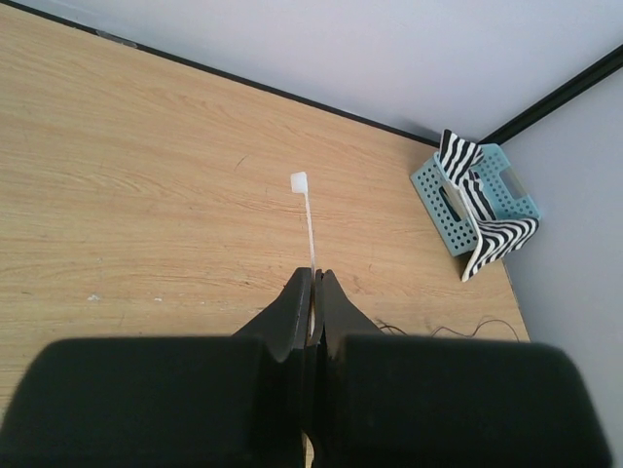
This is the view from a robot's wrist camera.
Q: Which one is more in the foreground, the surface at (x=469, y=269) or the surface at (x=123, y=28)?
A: The surface at (x=123, y=28)
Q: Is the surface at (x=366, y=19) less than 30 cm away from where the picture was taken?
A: No
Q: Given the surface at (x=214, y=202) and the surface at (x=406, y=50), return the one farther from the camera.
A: The surface at (x=406, y=50)
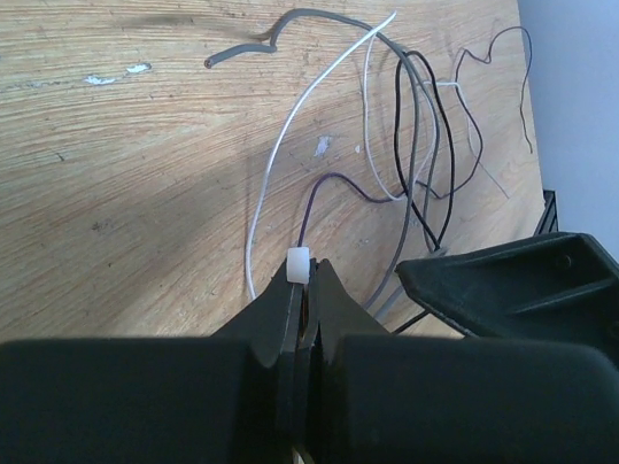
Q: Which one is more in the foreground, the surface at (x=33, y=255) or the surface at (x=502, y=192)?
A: The surface at (x=33, y=255)
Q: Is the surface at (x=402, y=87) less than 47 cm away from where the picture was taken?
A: Yes
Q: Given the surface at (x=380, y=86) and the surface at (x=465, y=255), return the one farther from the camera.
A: The surface at (x=380, y=86)
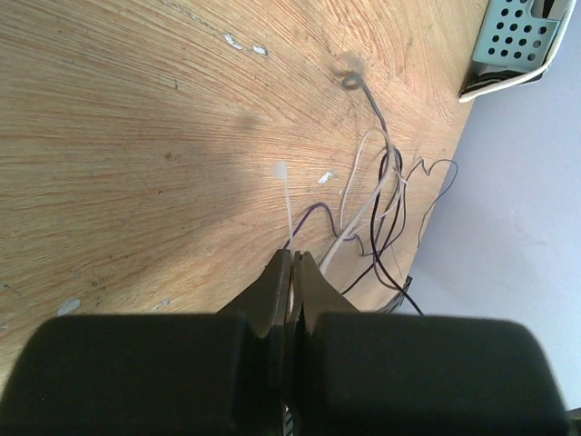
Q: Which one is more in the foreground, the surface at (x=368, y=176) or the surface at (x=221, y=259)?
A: The surface at (x=221, y=259)
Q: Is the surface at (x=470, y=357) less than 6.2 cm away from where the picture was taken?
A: Yes
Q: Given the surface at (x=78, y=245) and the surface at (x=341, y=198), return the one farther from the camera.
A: The surface at (x=341, y=198)
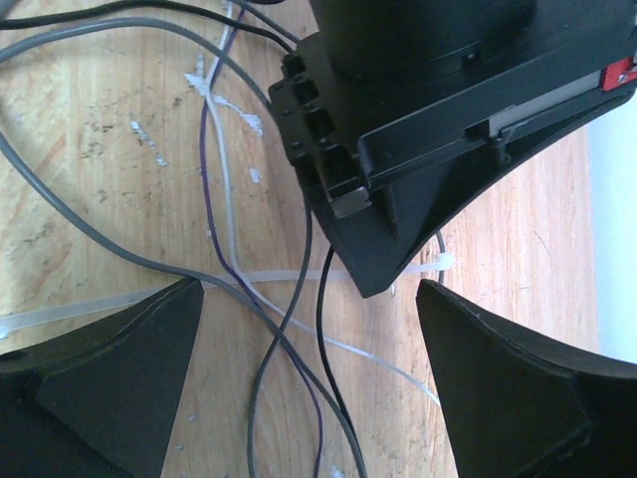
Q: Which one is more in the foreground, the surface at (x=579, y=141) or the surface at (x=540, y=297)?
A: The surface at (x=540, y=297)
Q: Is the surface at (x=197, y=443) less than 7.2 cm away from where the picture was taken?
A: No
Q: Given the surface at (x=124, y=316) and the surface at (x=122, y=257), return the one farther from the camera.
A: The surface at (x=122, y=257)
